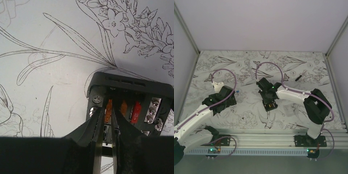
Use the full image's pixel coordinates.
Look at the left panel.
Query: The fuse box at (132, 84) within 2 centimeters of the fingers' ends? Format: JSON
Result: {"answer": false}
